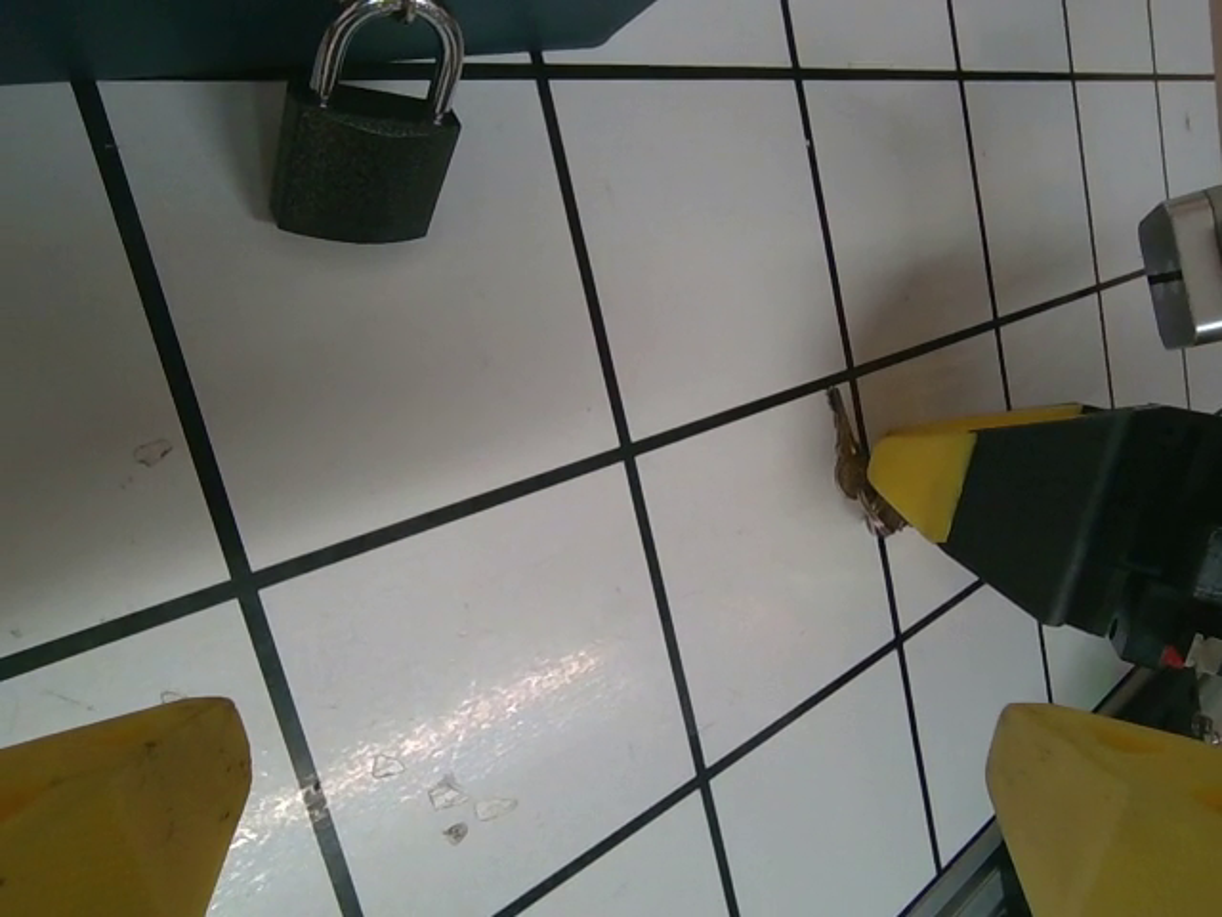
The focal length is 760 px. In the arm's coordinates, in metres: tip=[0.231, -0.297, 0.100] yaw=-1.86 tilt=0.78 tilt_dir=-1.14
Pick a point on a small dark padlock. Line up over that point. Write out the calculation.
Small dark padlock: pixel (367, 169)
Where the gripper would land: (370, 625)
Offset right in the picture: about -0.010 m
Offset up in the picture: about 0.092 m
Picture right, in the arm's axes = (cos(yaw), sin(yaw)) = (cos(-1.86), sin(-1.86)) = (-0.285, -0.958)
Picture up, in the arm's axes = (-sin(yaw), cos(yaw)) = (0.958, -0.285)
Move = offset right * picture right + offset up * picture up = -0.010 * (-0.285, -0.958) + 0.092 * (0.958, -0.285) = (0.091, -0.017) m
Goal = tip + move = (0.231, -0.297) + (0.091, -0.017) = (0.322, -0.314) m
Distance to move = sqrt(0.091^2 + (-0.017)^2) = 0.093 m
Lined up to begin with (within 0.02 m)? 0.093 >= 0.02, so no
